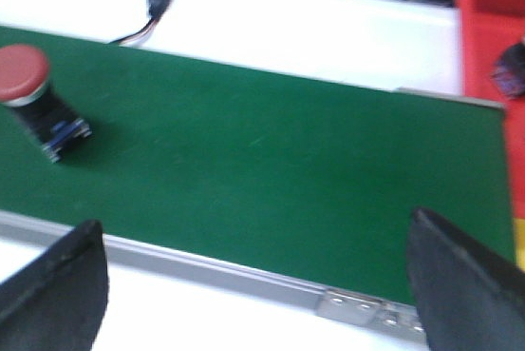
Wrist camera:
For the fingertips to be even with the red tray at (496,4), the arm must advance 0.373 metres.
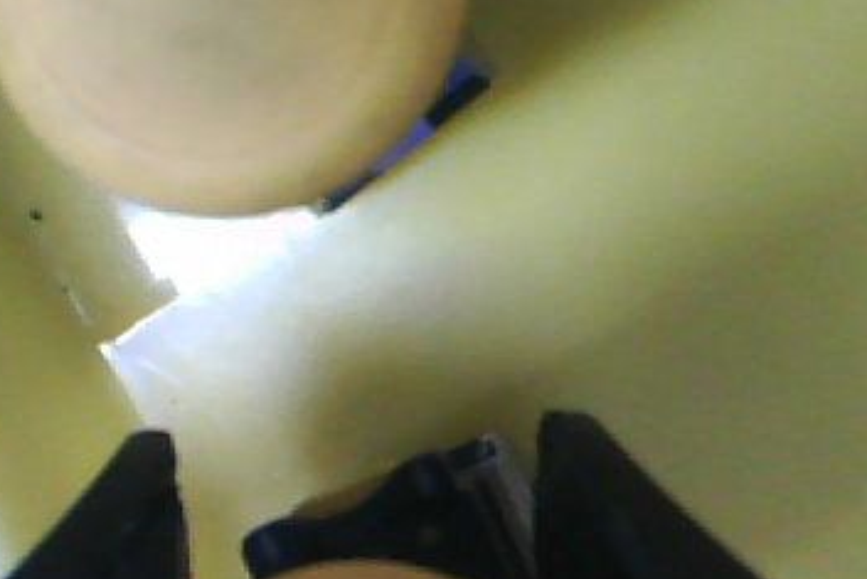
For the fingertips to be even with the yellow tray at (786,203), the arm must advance 0.054 metres.
